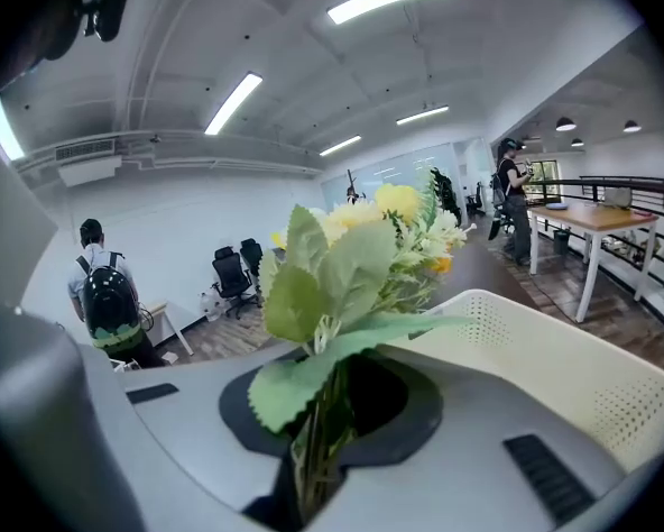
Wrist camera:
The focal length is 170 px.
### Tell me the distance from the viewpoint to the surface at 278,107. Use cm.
Looks like 270.6 cm.

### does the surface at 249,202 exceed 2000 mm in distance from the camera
yes

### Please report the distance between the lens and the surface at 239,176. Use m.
The depth is 3.528 m.

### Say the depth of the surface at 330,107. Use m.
It's about 3.076 m away.

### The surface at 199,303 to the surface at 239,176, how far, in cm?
Around 298.1 cm, point to point.

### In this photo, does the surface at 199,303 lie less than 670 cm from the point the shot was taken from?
yes

